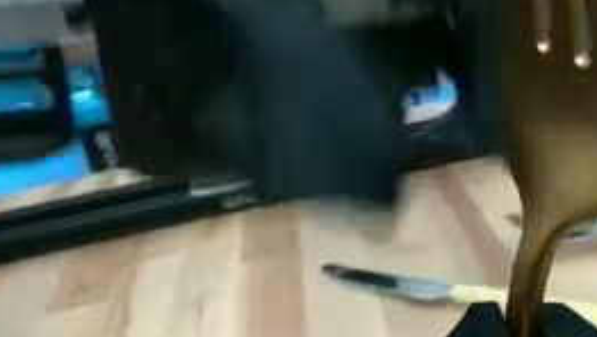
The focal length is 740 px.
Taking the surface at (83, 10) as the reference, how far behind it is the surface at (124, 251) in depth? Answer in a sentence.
It's 45.5 centimetres deeper.
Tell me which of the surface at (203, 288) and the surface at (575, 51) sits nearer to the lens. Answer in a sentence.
It looks like the surface at (575, 51) is nearer.
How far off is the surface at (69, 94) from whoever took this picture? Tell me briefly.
16.2 centimetres, roughly.
